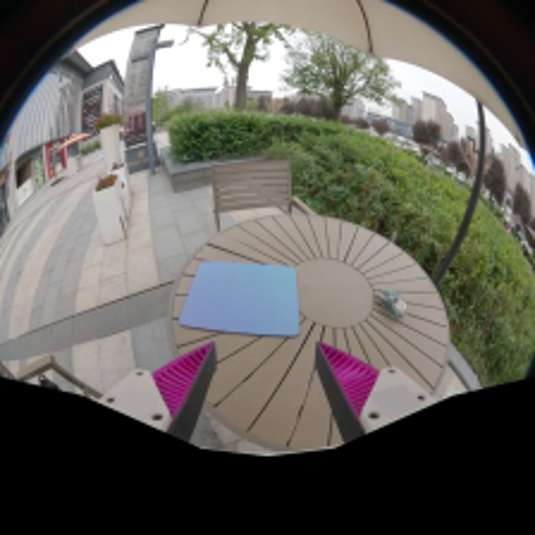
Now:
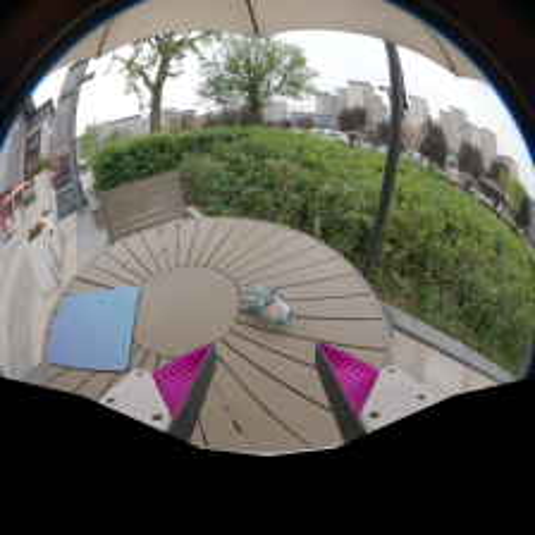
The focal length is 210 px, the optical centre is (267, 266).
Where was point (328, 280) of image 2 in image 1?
[422, 293]
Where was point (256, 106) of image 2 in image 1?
[340, 103]
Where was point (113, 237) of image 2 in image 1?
[219, 208]
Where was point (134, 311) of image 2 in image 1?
[296, 288]
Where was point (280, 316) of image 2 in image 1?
[401, 311]
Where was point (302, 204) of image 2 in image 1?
[383, 214]
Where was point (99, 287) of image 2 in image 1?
[244, 259]
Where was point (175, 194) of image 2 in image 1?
[286, 183]
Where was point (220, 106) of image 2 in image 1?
[302, 94]
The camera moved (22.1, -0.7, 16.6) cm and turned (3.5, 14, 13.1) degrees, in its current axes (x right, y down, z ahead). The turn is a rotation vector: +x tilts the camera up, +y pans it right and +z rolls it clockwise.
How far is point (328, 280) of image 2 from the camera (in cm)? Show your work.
In image 1: (422, 293)
Lens distortion: too large to triangulate
Estimated depth ≈ 45.0 cm
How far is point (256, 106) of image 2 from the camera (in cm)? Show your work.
In image 1: (340, 103)
Lens distortion: too large to triangulate
Estimated depth ≈ 486.5 cm
